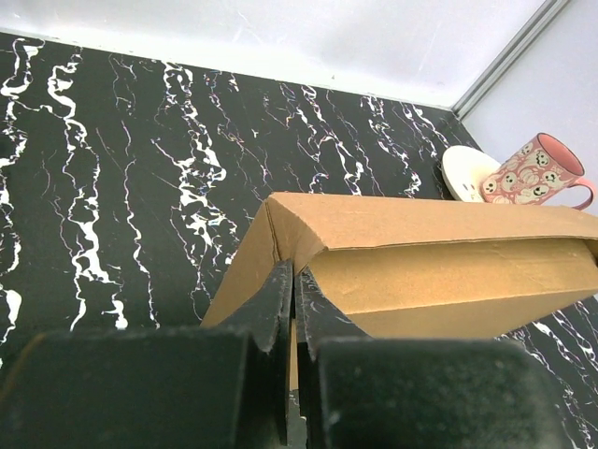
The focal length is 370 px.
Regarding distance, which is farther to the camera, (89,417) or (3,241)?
(3,241)

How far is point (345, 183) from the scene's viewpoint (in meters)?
0.498

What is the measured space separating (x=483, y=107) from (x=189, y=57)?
25.08 inches

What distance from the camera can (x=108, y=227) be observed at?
32.6 cm

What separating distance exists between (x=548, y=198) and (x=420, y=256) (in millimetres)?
476

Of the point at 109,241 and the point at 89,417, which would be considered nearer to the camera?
the point at 89,417

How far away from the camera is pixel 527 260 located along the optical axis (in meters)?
0.235

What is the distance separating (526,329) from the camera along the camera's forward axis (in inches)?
18.59

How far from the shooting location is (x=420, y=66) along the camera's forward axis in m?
0.711

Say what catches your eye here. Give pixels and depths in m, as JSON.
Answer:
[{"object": "paper box", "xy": [439, 282], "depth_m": 0.192}, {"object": "pink mug", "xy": [534, 172], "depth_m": 0.533}]

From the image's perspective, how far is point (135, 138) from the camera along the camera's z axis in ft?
1.302

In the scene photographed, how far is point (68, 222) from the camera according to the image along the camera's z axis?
314mm

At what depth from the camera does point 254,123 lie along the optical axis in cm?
49.5

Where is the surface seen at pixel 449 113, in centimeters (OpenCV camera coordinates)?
(32.3, -24.7, 78.2)

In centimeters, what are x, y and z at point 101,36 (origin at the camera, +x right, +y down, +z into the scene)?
(-25.6, -24.7, 46.4)

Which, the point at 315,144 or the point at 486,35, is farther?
the point at 486,35

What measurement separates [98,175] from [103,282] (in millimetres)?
117

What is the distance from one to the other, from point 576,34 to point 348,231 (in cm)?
78.3
